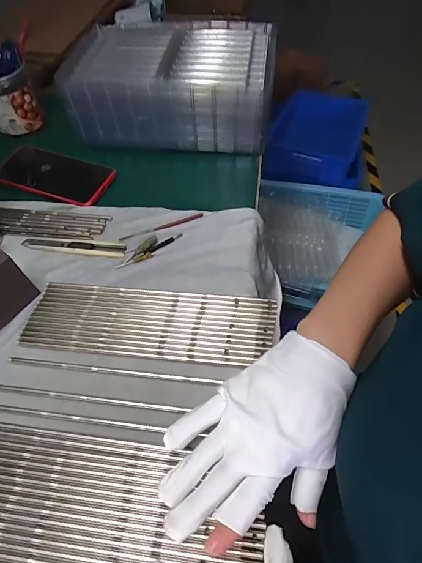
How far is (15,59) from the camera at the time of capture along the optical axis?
19.47 inches

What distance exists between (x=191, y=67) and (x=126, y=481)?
1.552 ft

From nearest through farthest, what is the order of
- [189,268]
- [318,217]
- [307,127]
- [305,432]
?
[305,432]
[189,268]
[318,217]
[307,127]

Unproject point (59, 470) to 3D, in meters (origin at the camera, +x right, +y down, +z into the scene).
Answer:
(-0.125, 0.156, 0.292)

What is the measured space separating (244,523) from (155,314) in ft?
0.66

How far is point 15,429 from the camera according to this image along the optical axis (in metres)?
0.31

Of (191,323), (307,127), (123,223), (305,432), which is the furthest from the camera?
(307,127)

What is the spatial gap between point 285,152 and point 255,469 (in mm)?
1096

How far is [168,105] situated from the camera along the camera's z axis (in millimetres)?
448

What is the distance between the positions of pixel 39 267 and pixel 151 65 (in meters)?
0.30

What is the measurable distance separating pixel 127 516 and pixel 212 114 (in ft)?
1.47

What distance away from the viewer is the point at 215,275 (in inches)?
15.44

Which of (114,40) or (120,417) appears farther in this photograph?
(114,40)

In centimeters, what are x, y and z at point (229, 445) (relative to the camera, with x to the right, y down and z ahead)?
(1.4, 12.3, 26.6)

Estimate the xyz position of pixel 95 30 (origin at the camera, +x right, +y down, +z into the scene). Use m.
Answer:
(-0.172, -0.373, 0.527)

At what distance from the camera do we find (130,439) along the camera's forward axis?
30.3cm

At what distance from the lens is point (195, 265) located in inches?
15.81

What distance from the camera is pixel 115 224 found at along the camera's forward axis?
44.2 cm

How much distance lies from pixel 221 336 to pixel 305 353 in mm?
99

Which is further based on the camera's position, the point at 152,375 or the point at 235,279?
the point at 235,279

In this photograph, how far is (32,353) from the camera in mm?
350

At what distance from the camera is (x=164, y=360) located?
341mm

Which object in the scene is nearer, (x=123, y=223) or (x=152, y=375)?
(x=152, y=375)
